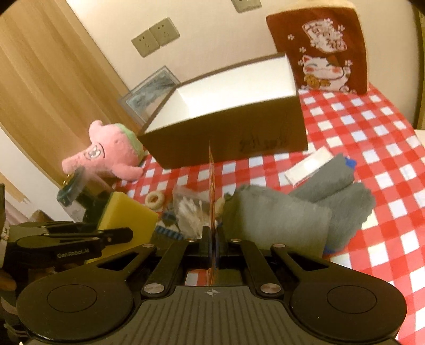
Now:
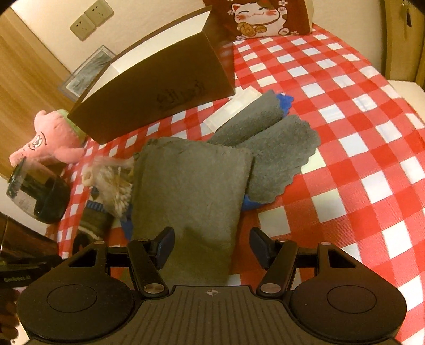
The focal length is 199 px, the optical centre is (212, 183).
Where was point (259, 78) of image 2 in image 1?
[328, 138]
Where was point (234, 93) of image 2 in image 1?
[307, 149]
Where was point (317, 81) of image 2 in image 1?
[374, 148]
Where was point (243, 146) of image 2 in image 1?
[324, 204]
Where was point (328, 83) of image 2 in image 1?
[382, 150]
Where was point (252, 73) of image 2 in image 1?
[320, 130]
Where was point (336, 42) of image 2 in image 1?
[388, 106]
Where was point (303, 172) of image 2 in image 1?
[363, 228]
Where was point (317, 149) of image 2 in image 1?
[372, 210]
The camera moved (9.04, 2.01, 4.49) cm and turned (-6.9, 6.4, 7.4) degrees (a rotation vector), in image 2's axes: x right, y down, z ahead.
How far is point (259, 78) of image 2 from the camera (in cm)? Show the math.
Match in image 1: (328, 138)
Lens distortion: too large to triangulate
Depth by eye ≈ 28.5 cm
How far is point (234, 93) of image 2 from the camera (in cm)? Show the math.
Match in image 1: (307, 149)
Lens distortion: too large to triangulate
Depth by eye ≈ 28.8 cm
